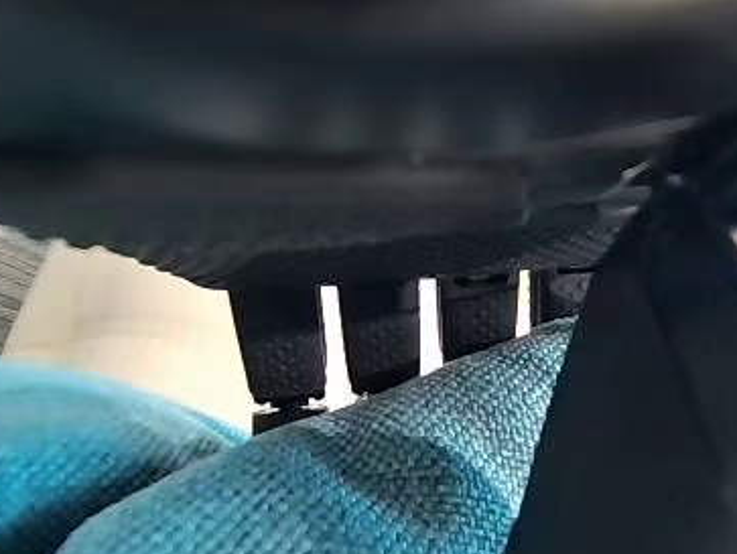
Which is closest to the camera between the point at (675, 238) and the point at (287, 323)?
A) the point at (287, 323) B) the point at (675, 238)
B
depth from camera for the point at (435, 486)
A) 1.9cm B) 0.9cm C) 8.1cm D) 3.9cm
C
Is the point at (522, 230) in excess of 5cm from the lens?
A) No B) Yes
B
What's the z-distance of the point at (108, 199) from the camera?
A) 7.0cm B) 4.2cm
A
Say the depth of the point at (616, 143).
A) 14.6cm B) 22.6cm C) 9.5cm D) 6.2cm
D
